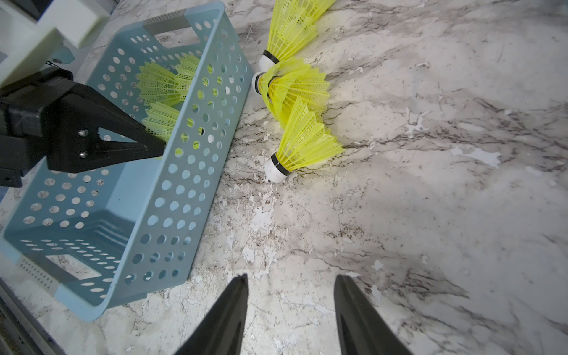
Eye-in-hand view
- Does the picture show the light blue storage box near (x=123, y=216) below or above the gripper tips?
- The light blue storage box near (x=123, y=216) appears above the gripper tips in the picture.
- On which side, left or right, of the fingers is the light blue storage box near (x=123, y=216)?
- The answer is left.
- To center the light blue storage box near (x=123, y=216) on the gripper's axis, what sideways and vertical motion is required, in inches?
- It's 9.1 inches left and 3.3 inches down.
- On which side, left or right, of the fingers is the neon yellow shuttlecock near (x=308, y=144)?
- The answer is right.
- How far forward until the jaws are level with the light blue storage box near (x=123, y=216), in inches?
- Roughly 6.4 inches ahead of the tips.
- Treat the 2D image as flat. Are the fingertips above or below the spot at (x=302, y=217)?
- The fingertips appear below the spot at (x=302, y=217) in the 2D image.
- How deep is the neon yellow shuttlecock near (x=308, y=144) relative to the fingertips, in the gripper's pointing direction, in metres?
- About 0.104 metres, forward only.
